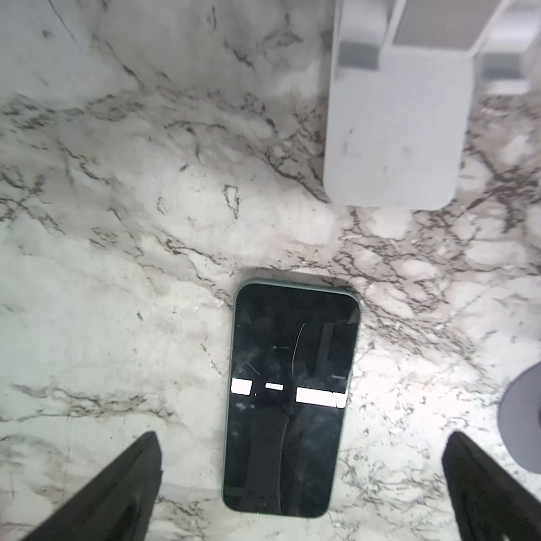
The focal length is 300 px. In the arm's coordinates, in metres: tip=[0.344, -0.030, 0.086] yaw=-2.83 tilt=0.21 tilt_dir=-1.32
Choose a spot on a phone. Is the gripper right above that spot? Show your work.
Phone: at (295, 323)
Going straight down, the gripper lands at: (295, 335)
Error right in the picture: about 0.000 m
Error up in the picture: about 0.006 m
Picture right, in the arm's axes = (cos(yaw), sin(yaw)) = (cos(-2.83), sin(-2.83)) = (-0.952, -0.307)
Picture up, in the arm's axes = (-sin(yaw), cos(yaw)) = (0.307, -0.952)
Move = error right * picture right + error up * picture up = 0.000 * (-0.952, -0.307) + 0.006 * (0.307, -0.952) = (0.002, -0.006) m
Target = tip + move = (0.344, -0.030) + (0.002, -0.006) = (0.346, -0.036) m
Distance to move = sqrt(0.002^2 + (-0.006)^2) = 0.006 m
Lined up (within 0.02 m)? 0.006 < 0.02, so yes
